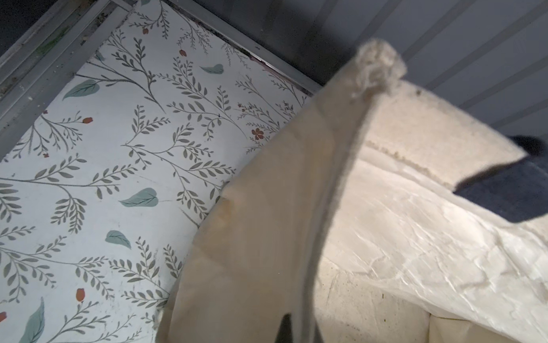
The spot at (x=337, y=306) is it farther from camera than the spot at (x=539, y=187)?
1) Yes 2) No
1
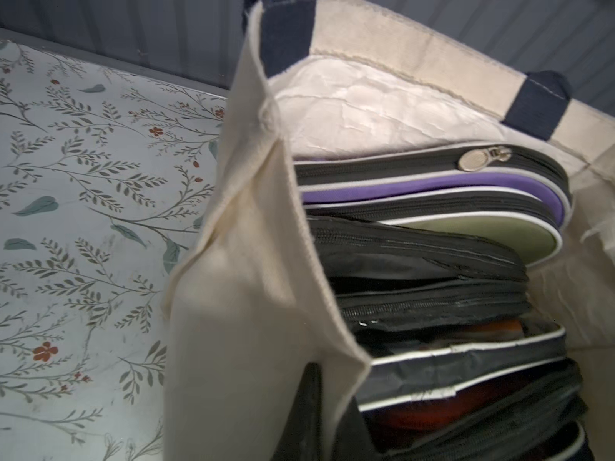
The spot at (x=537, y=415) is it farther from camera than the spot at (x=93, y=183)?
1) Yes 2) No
2
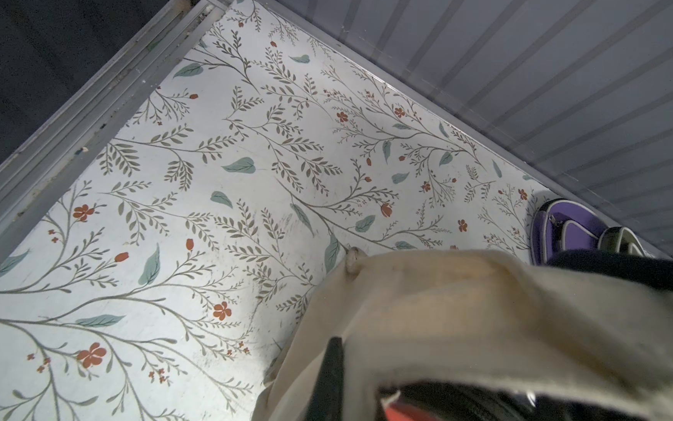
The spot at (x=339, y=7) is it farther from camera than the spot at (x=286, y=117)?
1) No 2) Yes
2
